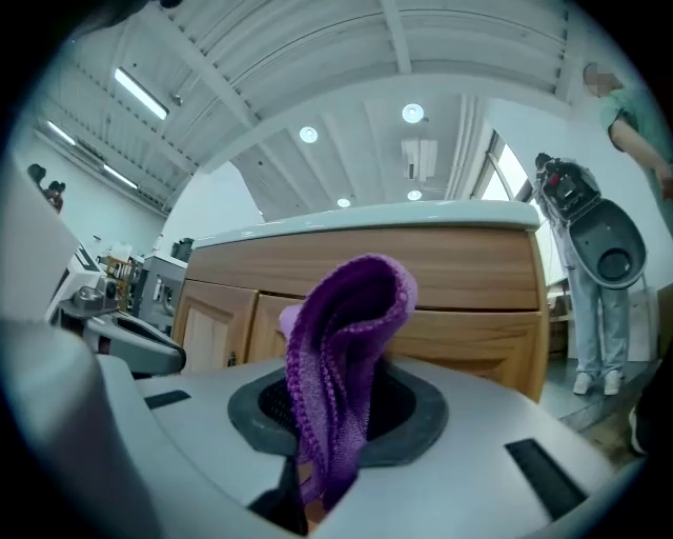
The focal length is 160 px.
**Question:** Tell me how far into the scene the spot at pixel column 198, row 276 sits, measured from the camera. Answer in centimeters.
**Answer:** 24.6

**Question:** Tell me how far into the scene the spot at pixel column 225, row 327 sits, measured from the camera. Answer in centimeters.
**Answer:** 18.3

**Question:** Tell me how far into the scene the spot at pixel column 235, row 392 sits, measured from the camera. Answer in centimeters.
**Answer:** 4.7

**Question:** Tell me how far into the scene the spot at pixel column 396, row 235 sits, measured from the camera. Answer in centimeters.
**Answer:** 13.5

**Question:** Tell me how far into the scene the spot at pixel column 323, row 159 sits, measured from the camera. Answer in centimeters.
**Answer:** 409.8

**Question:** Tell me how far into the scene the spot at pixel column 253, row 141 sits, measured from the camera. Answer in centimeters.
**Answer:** 183.6

